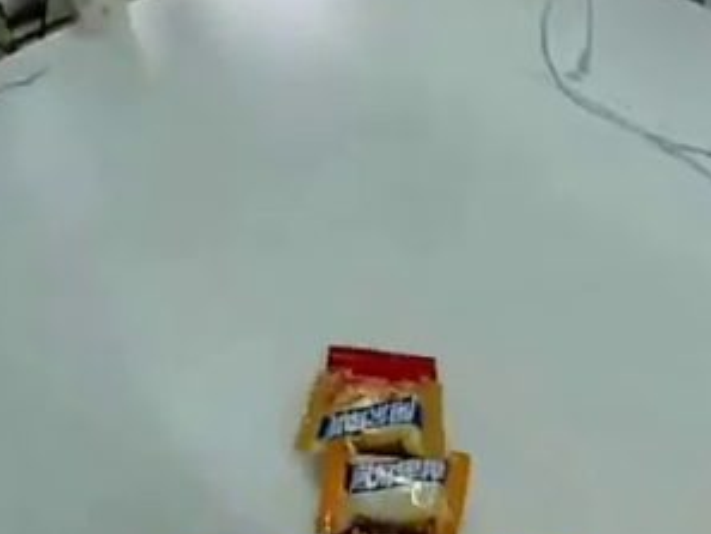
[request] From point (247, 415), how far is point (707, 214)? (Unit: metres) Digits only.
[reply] 0.260
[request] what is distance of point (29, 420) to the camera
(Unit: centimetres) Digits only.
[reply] 15.9
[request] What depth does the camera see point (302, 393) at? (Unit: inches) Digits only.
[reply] 6.6
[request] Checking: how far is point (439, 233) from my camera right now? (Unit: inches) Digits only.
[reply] 8.7
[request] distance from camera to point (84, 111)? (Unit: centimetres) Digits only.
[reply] 31.8
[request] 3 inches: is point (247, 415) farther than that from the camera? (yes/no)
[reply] Yes.
